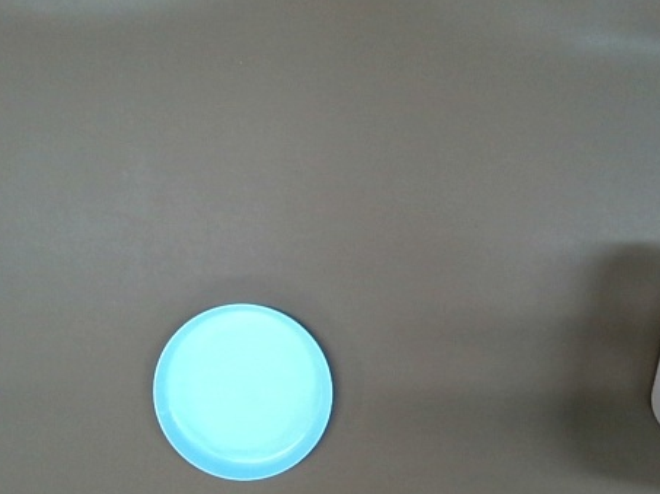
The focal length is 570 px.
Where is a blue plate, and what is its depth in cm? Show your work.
Position in the image: (244, 392)
Edge pixels: (153, 391), (332, 391)
Size in pixels = 332 - 153 = 179 px
Actual size ≈ 18.8 cm
Depth = focal length × actual size / size in pixels = 570 × 18.8 / 179 = 59.9 cm
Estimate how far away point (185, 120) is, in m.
0.58
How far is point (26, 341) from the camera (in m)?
0.60
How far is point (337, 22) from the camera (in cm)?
57.3
